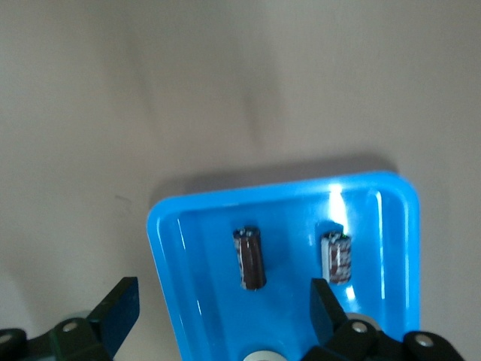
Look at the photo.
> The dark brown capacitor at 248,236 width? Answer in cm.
2.4 cm.
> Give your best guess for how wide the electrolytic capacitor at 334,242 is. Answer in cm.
2.7 cm.
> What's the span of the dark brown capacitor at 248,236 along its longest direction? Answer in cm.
6.6 cm.
